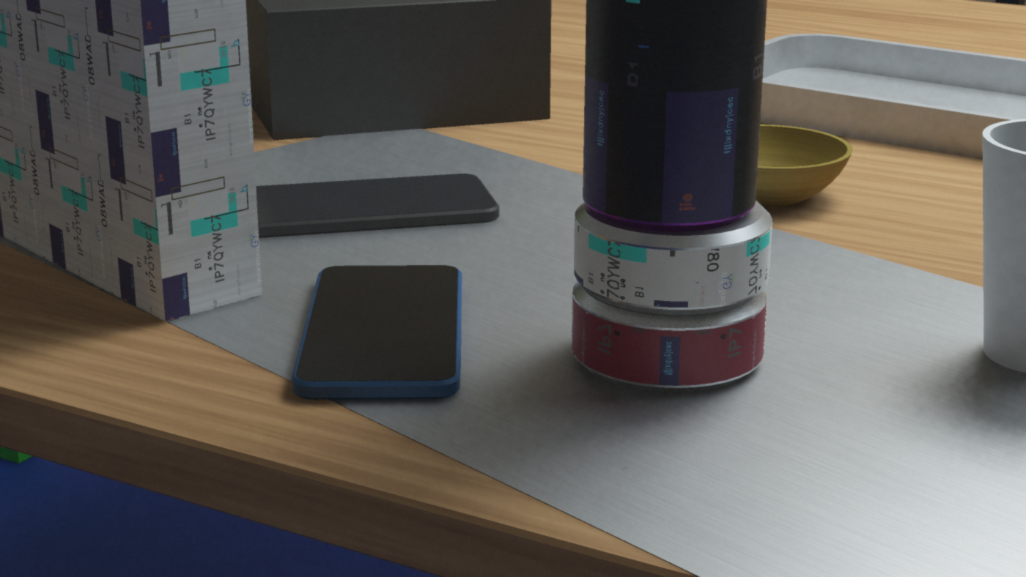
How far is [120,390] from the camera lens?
69.4 cm

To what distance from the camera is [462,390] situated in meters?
0.694

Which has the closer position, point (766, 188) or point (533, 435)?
point (533, 435)

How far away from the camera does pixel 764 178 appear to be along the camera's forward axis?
35.84 inches

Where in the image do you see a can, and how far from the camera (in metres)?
(673,264), 0.668 metres

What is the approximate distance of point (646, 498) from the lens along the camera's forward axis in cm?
60.3

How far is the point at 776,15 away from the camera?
147.6 cm

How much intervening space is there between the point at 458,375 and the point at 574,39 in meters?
0.734

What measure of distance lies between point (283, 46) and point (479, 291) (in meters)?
0.321

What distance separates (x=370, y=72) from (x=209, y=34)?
33.8 centimetres

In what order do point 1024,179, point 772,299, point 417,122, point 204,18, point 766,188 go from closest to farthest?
point 1024,179 < point 204,18 < point 772,299 < point 766,188 < point 417,122

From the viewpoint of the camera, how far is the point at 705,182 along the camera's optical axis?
663 millimetres

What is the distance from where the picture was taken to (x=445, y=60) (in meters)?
1.088

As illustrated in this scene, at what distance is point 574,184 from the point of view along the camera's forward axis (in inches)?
38.53

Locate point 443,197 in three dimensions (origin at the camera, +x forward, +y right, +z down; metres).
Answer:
(0.925, -0.039, -0.052)

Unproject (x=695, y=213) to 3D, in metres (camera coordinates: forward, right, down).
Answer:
(0.666, 0.074, -0.031)

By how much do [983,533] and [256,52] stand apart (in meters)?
0.673

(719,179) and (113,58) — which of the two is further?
(113,58)
